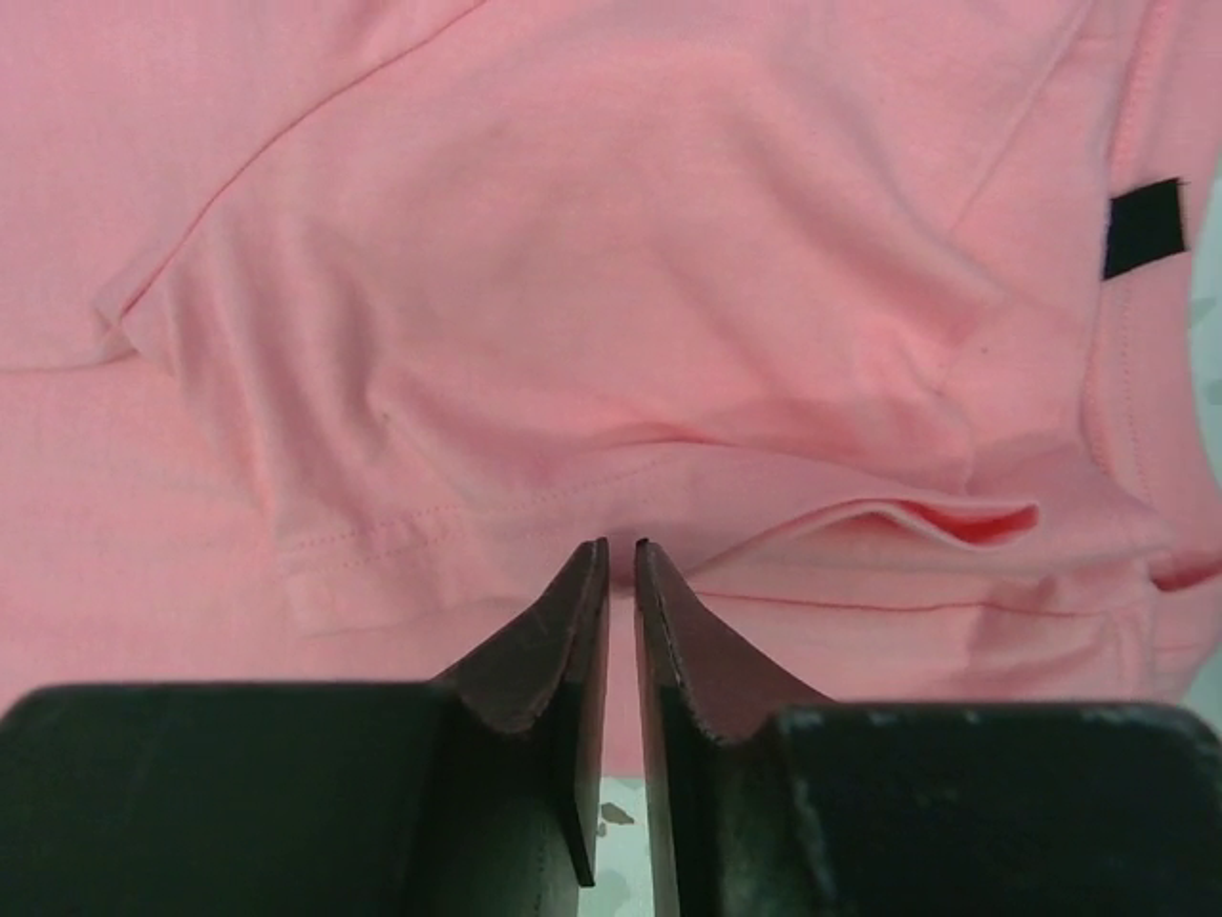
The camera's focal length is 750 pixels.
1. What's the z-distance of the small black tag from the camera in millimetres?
around 154 millimeters
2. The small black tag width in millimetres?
around 15 millimeters
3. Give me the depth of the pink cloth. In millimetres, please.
around 160 millimeters
